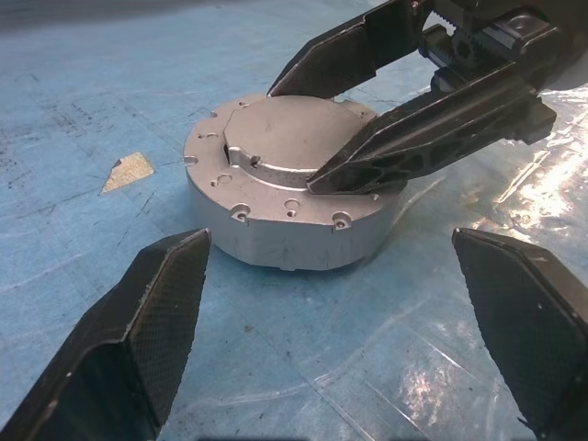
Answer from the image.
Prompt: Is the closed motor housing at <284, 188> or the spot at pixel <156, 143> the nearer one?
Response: the closed motor housing at <284, 188>

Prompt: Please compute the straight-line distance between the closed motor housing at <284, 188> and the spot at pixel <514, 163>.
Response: around 16.9 centimetres

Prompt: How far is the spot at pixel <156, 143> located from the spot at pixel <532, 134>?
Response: around 18.9 centimetres

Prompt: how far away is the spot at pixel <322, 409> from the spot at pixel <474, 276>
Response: around 6.0 centimetres

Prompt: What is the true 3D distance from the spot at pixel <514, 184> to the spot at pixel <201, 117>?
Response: around 19.9 centimetres

